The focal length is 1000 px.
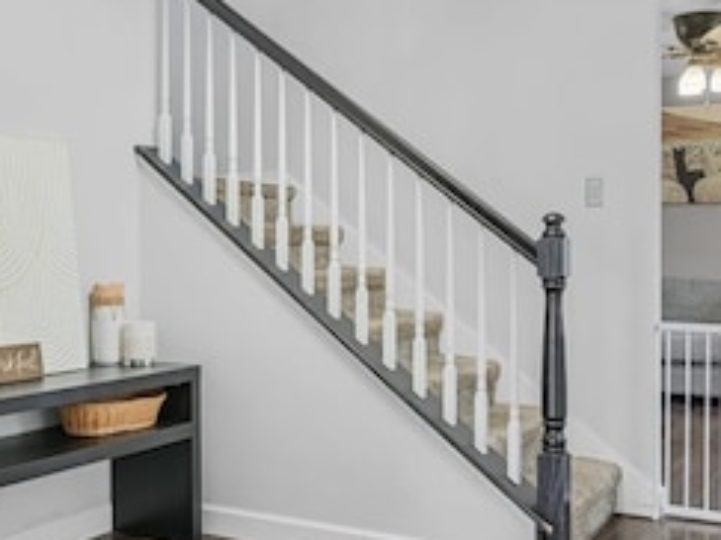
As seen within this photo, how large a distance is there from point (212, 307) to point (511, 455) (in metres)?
1.39

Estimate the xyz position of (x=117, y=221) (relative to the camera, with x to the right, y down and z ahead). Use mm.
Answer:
(-1027, -202, 4184)

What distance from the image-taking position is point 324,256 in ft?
15.6

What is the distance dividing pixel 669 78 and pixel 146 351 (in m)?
5.76

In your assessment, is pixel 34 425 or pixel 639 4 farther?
pixel 639 4

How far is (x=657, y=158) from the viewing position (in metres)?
4.37

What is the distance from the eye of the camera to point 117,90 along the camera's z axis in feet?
13.8

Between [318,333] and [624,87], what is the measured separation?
173cm

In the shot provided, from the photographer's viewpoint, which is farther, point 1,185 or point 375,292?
point 375,292

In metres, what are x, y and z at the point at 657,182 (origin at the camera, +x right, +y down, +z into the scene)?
(1.26, -0.37, 4.37)

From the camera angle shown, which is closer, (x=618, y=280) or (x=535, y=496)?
(x=535, y=496)

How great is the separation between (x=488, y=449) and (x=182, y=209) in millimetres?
1622

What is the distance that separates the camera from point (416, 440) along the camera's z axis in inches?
143

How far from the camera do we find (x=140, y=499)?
3.99m

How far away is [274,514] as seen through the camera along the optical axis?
393cm

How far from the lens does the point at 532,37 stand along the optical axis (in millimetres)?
4603

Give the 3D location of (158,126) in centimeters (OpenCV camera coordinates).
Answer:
(-88, -62, 435)

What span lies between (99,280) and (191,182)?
563 mm

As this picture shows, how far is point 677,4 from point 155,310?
10.2ft

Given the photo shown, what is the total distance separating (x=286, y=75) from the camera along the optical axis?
4528 mm

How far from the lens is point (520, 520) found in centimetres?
343
